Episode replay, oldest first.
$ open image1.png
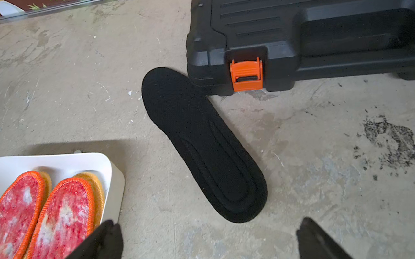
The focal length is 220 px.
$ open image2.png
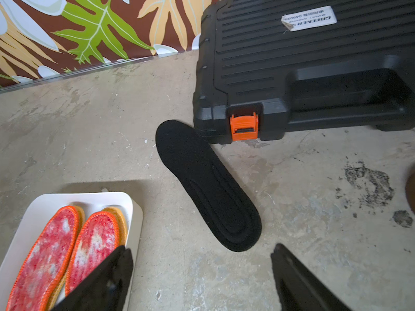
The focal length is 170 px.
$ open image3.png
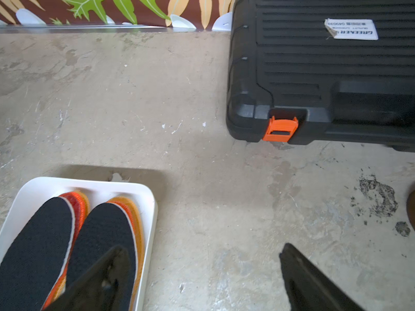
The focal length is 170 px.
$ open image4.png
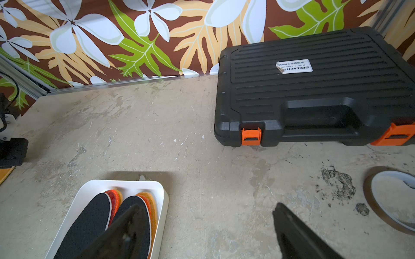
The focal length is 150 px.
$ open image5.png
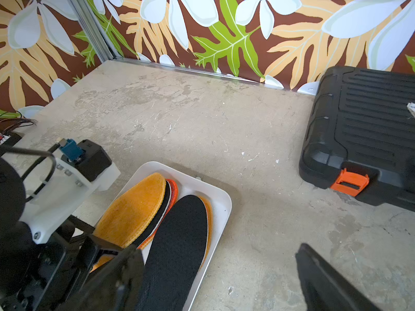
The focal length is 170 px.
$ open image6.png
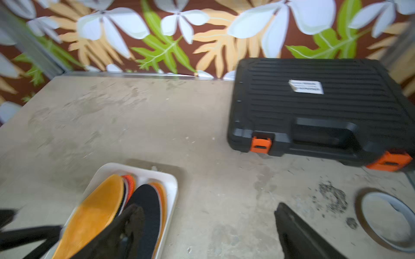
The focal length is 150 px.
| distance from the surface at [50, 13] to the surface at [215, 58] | 539 millimetres |
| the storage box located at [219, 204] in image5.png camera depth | 312 millimetres |
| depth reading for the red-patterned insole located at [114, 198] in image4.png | 282 millimetres |
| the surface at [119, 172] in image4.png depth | 346 millimetres |
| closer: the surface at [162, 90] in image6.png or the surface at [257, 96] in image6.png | the surface at [257, 96] in image6.png |
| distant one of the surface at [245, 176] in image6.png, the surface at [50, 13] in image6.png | the surface at [50, 13] in image6.png |
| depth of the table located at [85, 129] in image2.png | 370 millimetres |
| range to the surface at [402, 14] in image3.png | 270 millimetres |
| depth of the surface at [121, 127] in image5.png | 466 millimetres |
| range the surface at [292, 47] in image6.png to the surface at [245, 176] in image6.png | 374 millimetres |
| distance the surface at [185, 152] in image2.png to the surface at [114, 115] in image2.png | 199 millimetres |
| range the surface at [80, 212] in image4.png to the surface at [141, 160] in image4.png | 140 millimetres |
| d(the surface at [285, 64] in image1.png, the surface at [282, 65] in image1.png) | 3 millimetres |
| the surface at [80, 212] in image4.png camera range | 285 millimetres |
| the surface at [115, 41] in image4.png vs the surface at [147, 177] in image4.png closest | the surface at [147, 177] in image4.png |
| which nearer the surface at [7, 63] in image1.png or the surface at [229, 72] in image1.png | the surface at [229, 72] in image1.png |
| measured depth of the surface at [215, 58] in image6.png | 480 millimetres |
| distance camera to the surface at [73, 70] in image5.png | 654 millimetres |
